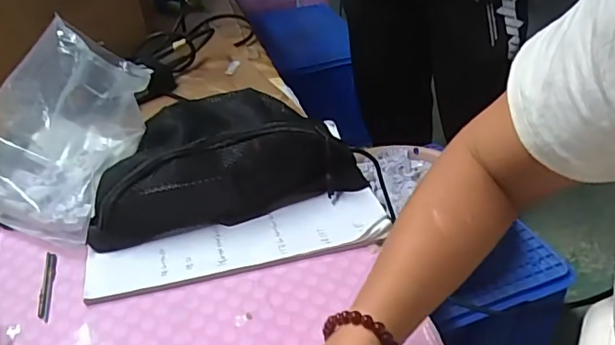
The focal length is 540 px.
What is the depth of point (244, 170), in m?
0.531
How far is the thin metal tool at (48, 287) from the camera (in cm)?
49.5
